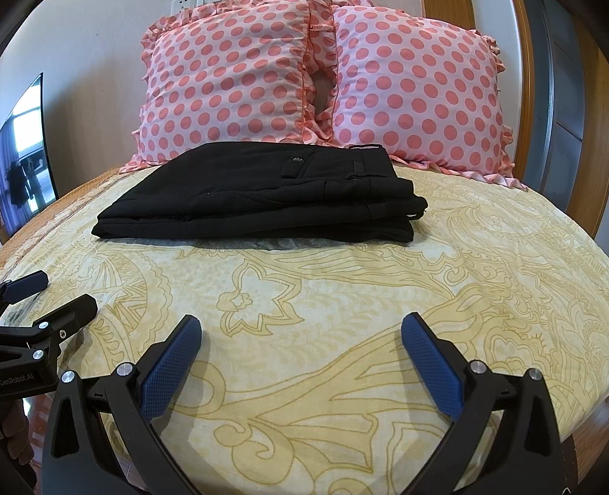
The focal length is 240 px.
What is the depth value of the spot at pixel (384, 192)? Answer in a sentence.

It's 16.8 cm away.

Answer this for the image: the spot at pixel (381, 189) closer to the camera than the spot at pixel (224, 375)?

No.

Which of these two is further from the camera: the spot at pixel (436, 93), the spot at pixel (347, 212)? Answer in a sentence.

The spot at pixel (436, 93) is deeper.

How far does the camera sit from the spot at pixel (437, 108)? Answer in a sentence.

It's about 33.4 cm away.

